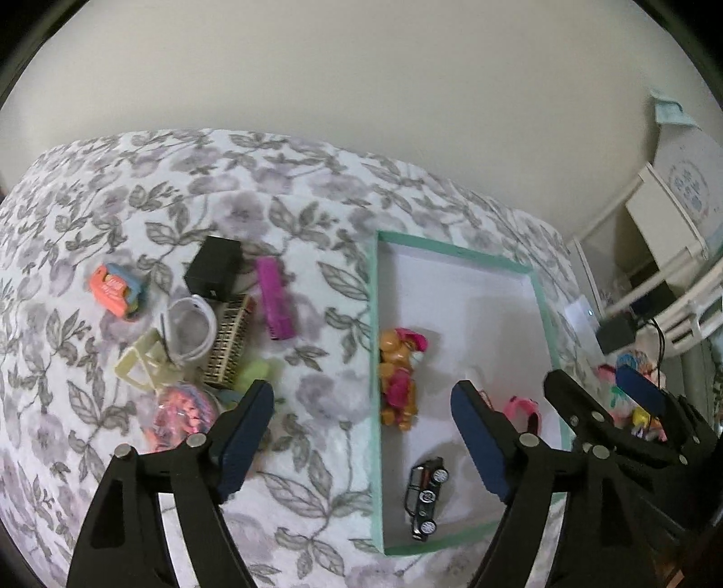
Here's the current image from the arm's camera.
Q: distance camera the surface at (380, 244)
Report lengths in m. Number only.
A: 0.281
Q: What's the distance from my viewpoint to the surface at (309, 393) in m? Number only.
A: 0.213
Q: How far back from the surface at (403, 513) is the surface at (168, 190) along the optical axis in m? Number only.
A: 0.077
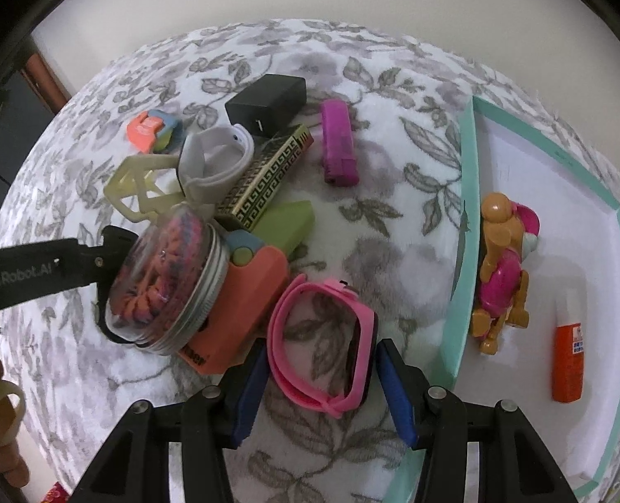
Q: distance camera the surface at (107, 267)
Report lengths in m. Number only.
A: 0.103
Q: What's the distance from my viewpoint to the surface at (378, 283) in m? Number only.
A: 0.127
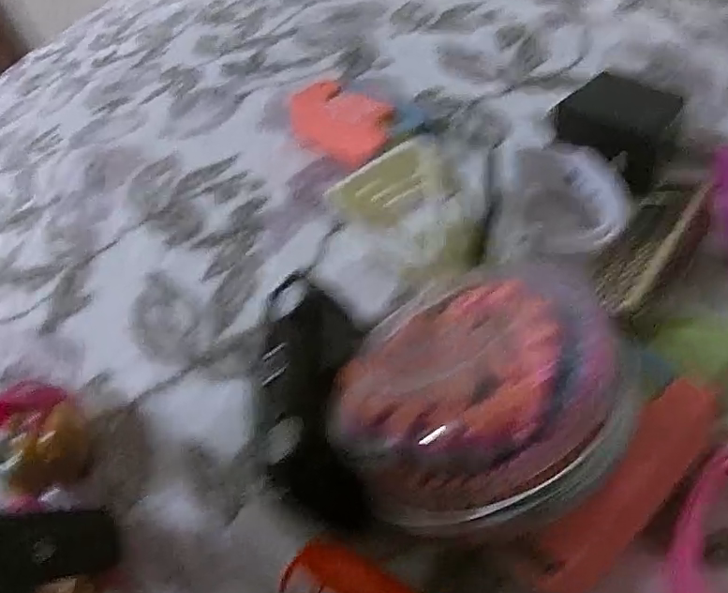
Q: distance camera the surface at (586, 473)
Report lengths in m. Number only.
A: 0.101
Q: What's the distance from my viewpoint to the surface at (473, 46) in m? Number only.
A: 0.296
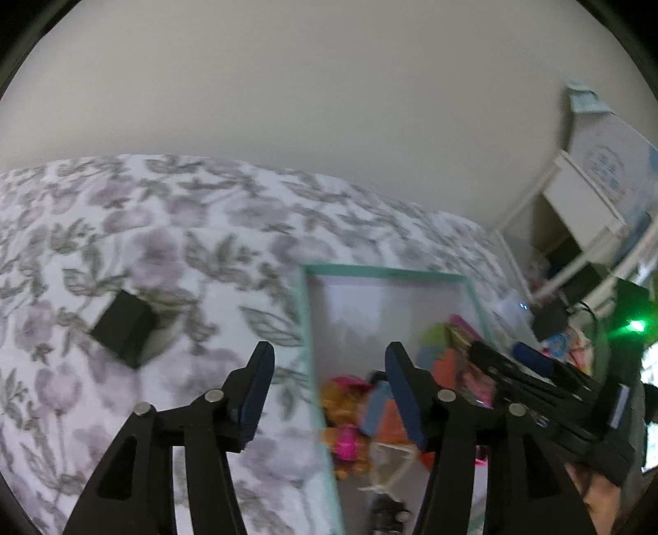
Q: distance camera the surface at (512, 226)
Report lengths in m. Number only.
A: 0.509
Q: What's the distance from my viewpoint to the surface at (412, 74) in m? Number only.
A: 0.245
